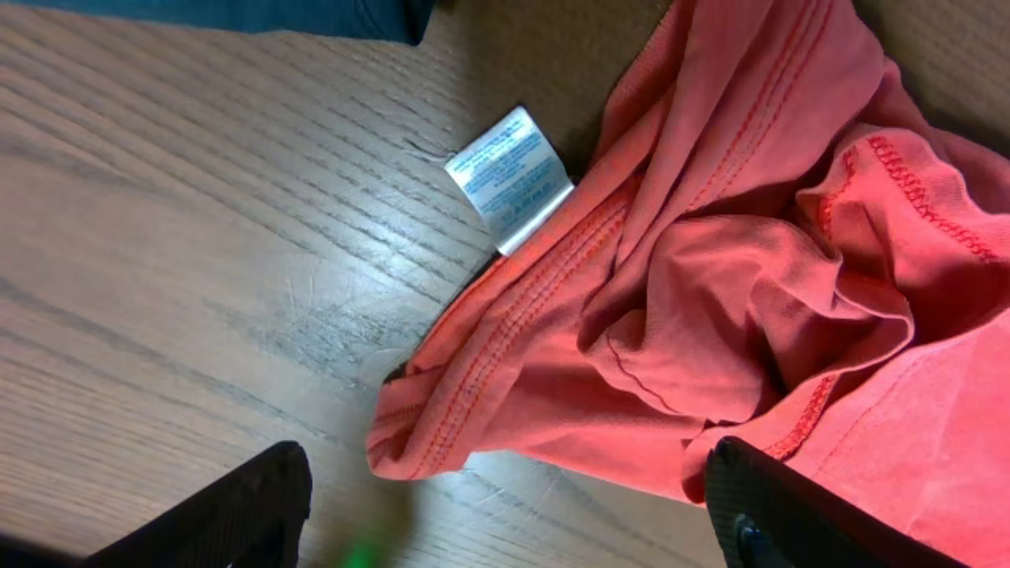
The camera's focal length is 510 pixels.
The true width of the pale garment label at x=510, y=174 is 3.2 centimeters.
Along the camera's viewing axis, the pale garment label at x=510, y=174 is 16.9 centimeters out.
